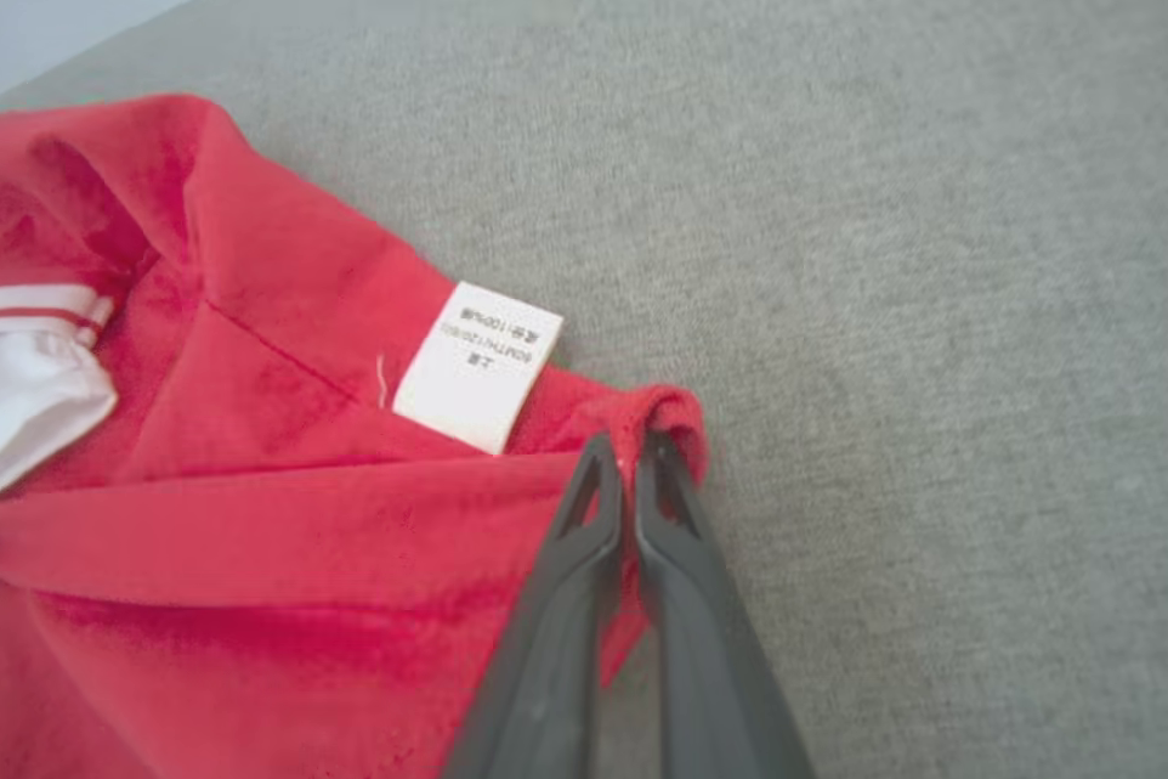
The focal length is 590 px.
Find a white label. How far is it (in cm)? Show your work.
Pixel: (478, 365)
Edges: (443, 432), (511, 298)
Apparent span = √((511 − 443)² + (432 − 298)²) = 150 px
Actual span ≈ 3.6 cm
Distance from the camera = focal length × actual span ÷ apparent span = 590 × 3.6 ÷ 150 = 14.2 cm
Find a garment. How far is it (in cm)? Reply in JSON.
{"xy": [236, 497], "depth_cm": 12.7}
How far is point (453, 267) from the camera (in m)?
0.16
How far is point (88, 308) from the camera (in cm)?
16.6
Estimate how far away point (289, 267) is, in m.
0.15
